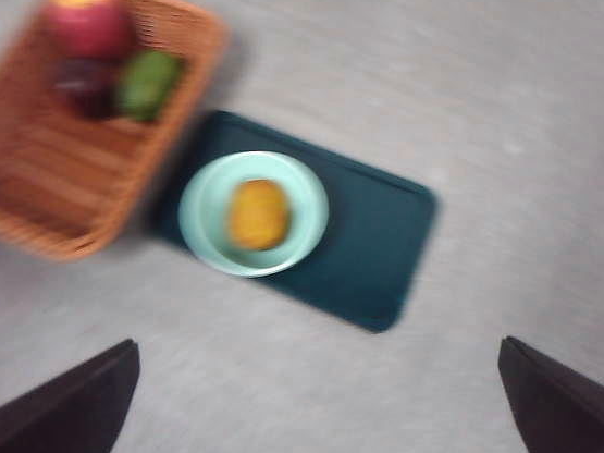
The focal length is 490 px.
(1) Depth of the spot at (555, 7) from the viewer, in mm? Reply in plain English.
Solution: Measured from the camera, the spot at (555, 7) is 597 mm away.
(2) In this image, is the spot at (5, 111) over 1000 mm away from the camera? Write 1 for yes and 0 for no.
Solution: 0
(3) Depth reading at the spot at (128, 356), in mm? Reply in plain English.
Solution: The distance from the camera to the spot at (128, 356) is 119 mm.
(4) Is it the case that the spot at (561, 13) is closer to the camera than the spot at (419, 387)? Write 1 for yes and 0 for no.
Solution: 0
